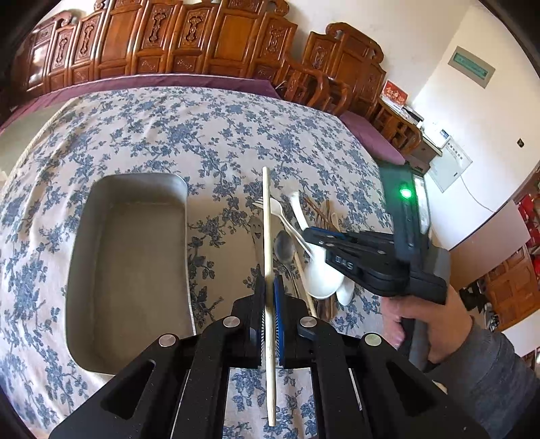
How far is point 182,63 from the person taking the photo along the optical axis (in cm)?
81.4

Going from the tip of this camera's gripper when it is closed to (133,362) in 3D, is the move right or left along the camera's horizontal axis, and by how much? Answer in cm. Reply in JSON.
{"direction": "left", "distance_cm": 4.7}

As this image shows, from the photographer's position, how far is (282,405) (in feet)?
0.526

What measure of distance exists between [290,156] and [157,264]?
0.325 m

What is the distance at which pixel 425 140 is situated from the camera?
1.115m

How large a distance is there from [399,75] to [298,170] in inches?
69.86

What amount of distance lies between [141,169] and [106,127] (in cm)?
19.3

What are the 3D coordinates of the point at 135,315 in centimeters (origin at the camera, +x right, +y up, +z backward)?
(-13.7, -8.8, -16.7)

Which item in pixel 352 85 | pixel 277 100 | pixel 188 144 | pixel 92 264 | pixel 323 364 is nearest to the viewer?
pixel 323 364

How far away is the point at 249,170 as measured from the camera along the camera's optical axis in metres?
0.343

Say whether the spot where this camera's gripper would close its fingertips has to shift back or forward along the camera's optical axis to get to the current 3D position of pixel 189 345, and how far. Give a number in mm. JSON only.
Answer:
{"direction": "back", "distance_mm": 62}

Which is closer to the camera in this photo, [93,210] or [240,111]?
[93,210]

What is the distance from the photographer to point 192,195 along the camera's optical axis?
276mm

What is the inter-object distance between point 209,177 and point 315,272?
20.9 cm

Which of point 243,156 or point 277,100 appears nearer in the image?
point 243,156

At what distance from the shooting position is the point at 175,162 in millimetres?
300

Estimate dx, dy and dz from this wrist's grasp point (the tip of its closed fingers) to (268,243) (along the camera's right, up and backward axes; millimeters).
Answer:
(-1, 25, -12)

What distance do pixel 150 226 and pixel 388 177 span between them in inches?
10.07

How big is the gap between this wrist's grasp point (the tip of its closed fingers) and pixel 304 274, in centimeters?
14.4

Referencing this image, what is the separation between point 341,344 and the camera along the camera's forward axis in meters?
0.063

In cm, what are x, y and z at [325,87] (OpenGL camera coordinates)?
(22.3, 56.5, -66.1)

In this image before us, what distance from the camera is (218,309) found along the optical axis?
20.5 centimetres

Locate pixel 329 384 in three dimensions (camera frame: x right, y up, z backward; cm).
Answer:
(1.8, -4.6, -4.7)

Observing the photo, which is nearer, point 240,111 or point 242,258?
point 242,258

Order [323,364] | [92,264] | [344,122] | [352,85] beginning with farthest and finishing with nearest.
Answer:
[352,85], [344,122], [92,264], [323,364]

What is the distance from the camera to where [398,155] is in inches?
40.95

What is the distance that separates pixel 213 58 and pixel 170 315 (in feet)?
4.182
